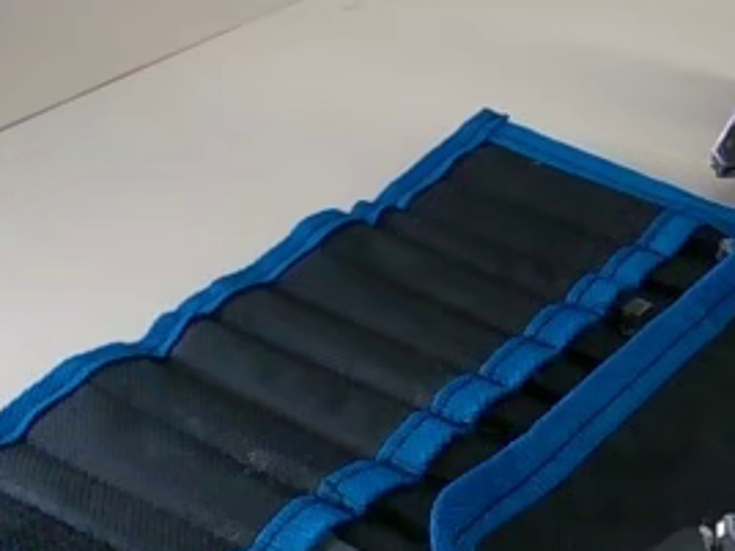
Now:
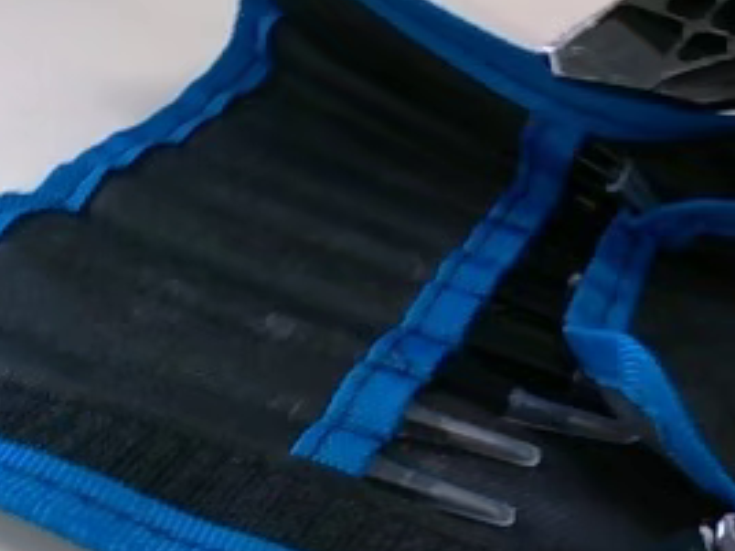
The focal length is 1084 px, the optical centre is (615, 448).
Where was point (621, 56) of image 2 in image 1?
moved
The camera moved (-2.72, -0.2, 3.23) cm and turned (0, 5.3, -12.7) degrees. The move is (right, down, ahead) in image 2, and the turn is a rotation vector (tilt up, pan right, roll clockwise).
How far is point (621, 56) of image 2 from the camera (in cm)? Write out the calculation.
Same point in image 1: it moved, so can't triangulate
Estimated depth ≈ 22.6 cm
